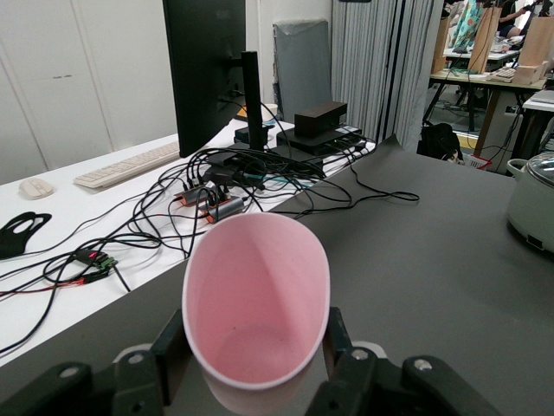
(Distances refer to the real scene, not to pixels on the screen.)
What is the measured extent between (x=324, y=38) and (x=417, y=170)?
5.986 feet

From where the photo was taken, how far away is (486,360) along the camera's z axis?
1.490 ft

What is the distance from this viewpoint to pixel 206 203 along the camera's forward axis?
0.789m

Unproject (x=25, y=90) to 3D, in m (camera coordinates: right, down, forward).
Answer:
(-1.353, -0.645, 1.770)

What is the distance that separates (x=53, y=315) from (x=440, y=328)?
61.4cm

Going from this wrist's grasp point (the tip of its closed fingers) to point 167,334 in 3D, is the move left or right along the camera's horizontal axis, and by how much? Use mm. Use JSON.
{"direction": "left", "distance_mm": 34}

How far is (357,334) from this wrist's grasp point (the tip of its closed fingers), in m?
0.374

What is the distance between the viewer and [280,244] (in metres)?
0.165

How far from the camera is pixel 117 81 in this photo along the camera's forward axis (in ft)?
6.897

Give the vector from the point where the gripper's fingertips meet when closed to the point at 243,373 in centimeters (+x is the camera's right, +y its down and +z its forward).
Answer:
(-0.8, 2.2, 1.0)

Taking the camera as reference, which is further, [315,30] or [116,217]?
[315,30]

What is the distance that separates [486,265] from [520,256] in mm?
85

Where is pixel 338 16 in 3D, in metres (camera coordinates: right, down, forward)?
(0.407, -1.367, 2.328)

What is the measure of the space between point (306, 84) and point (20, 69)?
66.88 inches

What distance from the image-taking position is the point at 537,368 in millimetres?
444

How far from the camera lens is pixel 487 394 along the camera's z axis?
16.31 inches

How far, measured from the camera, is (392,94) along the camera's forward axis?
1056 millimetres

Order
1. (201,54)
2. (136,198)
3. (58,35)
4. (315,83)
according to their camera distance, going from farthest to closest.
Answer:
(315,83)
(58,35)
(136,198)
(201,54)

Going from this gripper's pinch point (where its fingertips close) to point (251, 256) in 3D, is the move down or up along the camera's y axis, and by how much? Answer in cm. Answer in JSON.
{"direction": "up", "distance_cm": 3.9}

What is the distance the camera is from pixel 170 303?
557 mm

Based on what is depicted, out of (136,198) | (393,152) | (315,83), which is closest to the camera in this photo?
(136,198)

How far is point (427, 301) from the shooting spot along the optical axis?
548 mm

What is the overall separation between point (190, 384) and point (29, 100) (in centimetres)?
201.7

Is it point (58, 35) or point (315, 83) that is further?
point (315, 83)

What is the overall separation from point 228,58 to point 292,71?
1.537 m

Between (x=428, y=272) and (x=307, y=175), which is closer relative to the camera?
(x=428, y=272)

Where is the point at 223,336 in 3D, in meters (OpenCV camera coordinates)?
(-0.030, 0.068, 0.182)
